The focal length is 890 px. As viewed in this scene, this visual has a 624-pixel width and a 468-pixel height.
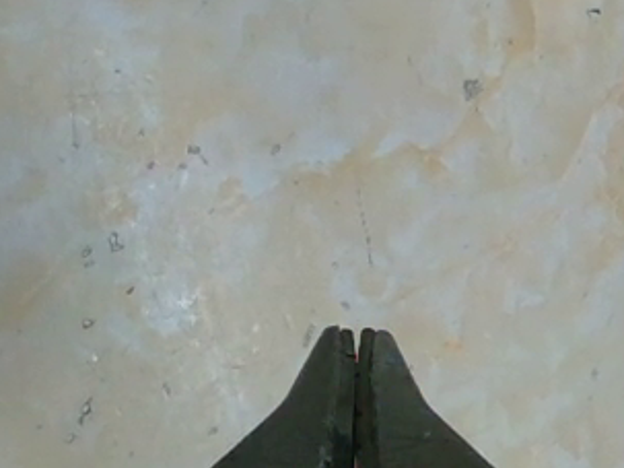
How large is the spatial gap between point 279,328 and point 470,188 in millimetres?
73

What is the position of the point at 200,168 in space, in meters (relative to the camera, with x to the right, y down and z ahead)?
(-0.026, -0.016, 0.213)

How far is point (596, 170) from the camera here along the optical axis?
11.39 inches

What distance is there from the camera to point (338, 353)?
0.131 metres

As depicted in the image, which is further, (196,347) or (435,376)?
(435,376)

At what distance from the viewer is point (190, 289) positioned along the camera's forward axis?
0.215 metres

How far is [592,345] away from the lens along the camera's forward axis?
0.972 ft

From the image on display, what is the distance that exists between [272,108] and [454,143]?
6.0 cm

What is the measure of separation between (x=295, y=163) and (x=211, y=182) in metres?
0.024

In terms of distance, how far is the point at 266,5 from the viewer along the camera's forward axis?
21.8 centimetres

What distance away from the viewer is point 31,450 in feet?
0.649

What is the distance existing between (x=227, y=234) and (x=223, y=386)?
0.038 meters

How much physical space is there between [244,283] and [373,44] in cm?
7.2

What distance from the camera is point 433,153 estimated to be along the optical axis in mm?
251

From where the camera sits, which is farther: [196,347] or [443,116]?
[443,116]

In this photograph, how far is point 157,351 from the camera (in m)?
0.212

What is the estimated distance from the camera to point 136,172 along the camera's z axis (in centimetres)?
20.4

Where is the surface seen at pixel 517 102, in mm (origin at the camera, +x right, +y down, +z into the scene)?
(62, -40, 267)

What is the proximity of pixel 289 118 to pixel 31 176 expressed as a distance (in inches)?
2.56

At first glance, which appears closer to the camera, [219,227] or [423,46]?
[219,227]

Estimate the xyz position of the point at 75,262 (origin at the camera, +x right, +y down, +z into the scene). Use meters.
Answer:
(-0.052, 0.006, 0.199)
